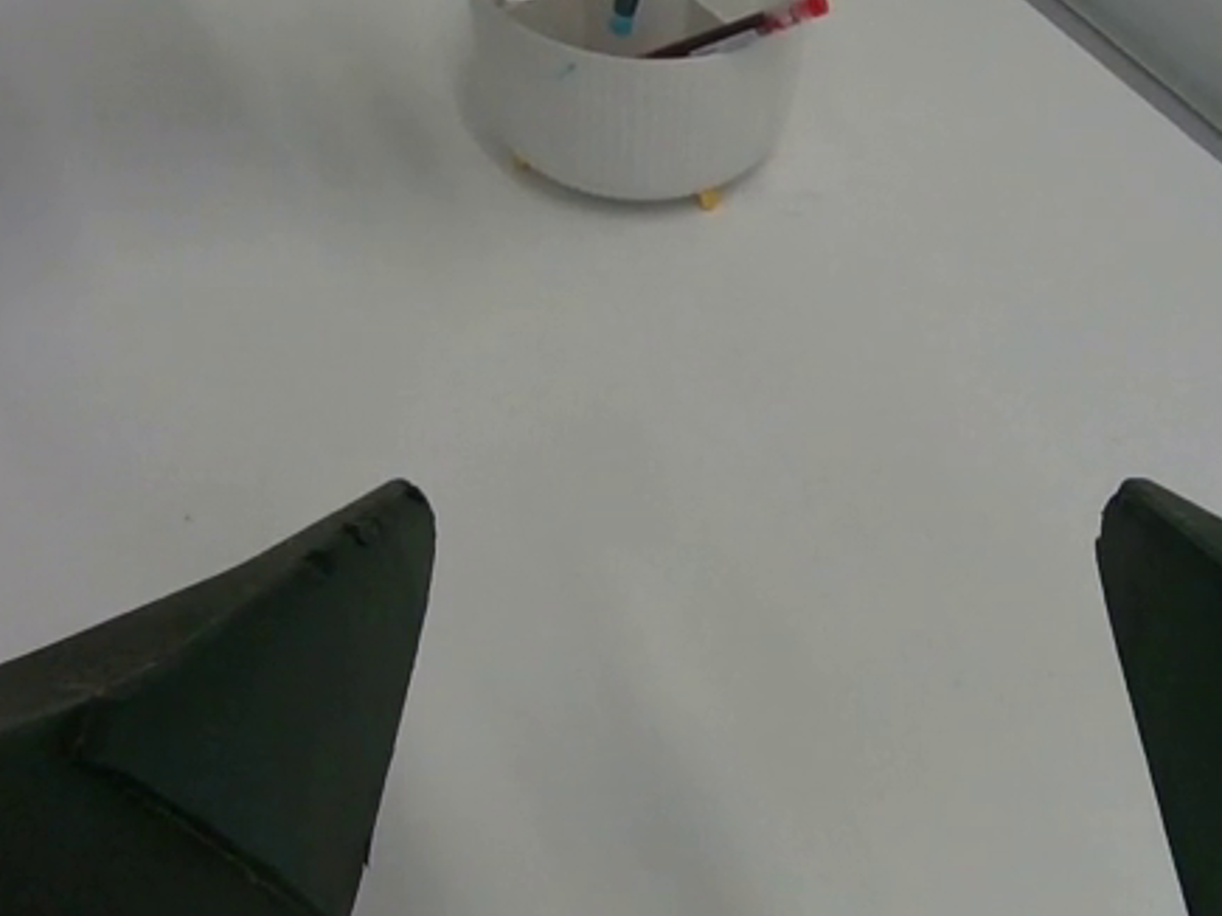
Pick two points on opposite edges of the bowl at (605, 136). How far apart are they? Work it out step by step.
Physical size: about 13.5 cm
Edges: (473, 44), (802, 44)
Size in the image = 802 - 473 = 329 px
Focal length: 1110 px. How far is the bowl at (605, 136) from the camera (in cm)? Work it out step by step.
Distance = focal length * physical size / size in the image = 1110 * 13.5 / 329 = 45.5 cm
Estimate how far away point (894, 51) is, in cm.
60.7
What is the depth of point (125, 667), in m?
0.09
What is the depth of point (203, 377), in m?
0.42
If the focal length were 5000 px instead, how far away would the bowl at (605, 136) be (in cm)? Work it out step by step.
Distance = focal length * physical size / size in the image = 5000 * 13.5 / 329 = 205.2 cm
